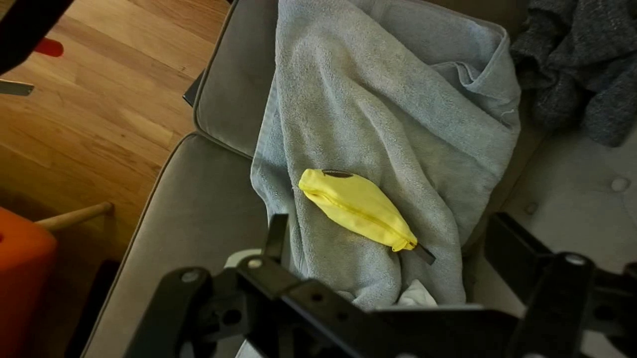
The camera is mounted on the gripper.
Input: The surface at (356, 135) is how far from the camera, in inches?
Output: About 22.3 inches
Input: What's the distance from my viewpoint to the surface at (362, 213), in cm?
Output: About 55.0 centimeters
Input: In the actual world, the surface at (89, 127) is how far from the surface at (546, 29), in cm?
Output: About 120.3 centimeters
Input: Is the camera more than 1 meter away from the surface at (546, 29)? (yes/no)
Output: No
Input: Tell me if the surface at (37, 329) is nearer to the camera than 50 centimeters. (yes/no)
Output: No
